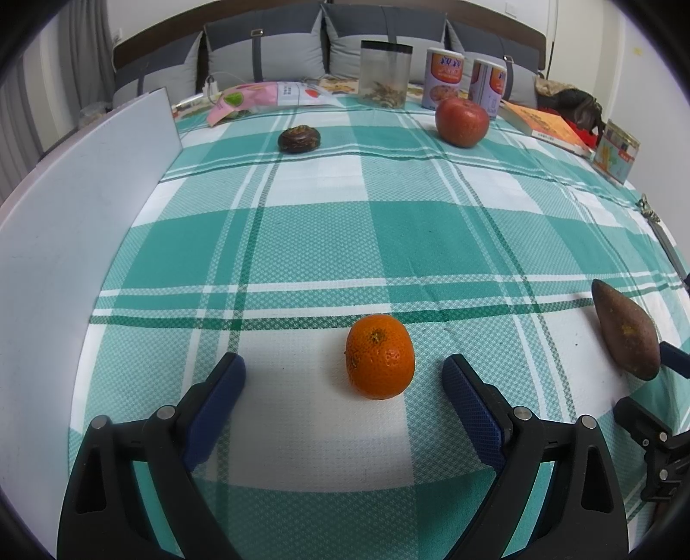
Question: Suppose the red apple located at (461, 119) stays put and the small dark round fruit located at (300, 138) is blown toward it. Would the small dark round fruit located at (300, 138) drift to the right in the photo?
Answer: yes

Question: In a smallest-to-largest lineup, would putting the orange located at (379, 353) before the red apple be a mistake?
Answer: no

Question: Considering only the orange located at (379, 353) and the small dark round fruit located at (300, 138), is the small dark round fruit located at (300, 138) in the background or the foreground?
Answer: the background

Question: Does the left side of the frame lie nearer to the red apple than the right side does?
Answer: no

Question: If both sat the same distance from one lamp, which of the red apple or the orange located at (379, 353) would cast the smaller shadow?
Answer: the orange

